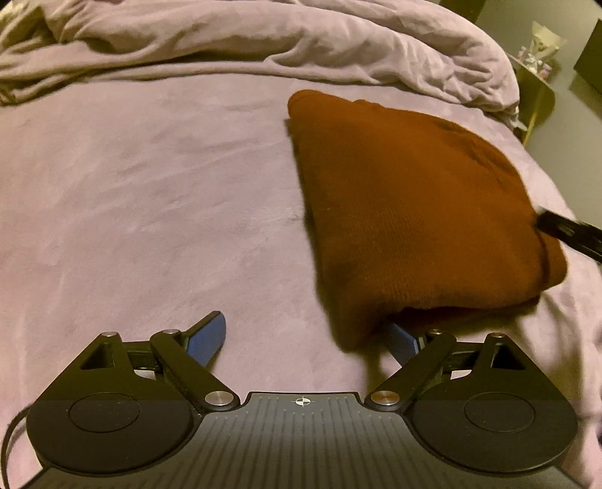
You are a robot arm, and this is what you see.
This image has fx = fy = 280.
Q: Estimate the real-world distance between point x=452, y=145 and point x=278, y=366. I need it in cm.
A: Somewhere around 26.7 centimetres.
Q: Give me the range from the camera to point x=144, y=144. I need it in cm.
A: About 24.0 centimetres from the camera.
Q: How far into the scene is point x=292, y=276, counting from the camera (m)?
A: 0.180 metres, roughly.
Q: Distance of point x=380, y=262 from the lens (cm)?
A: 13.9 centimetres, roughly.
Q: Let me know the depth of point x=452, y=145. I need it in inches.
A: Around 10.0 inches.
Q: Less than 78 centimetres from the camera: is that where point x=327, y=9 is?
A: Yep.
